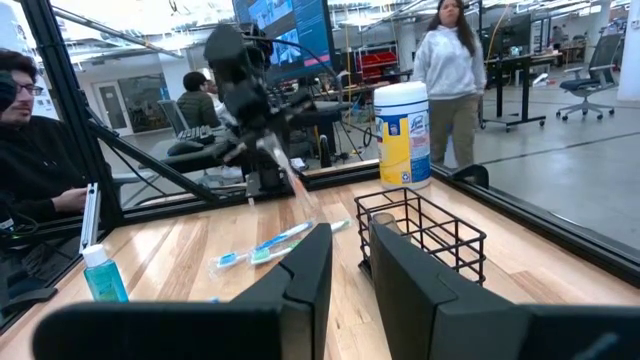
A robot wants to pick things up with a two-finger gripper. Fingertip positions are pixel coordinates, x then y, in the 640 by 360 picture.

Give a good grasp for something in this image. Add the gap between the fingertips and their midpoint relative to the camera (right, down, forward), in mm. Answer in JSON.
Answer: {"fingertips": [[443, 256], [492, 271]], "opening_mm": 50, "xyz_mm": [152, 85, 336]}

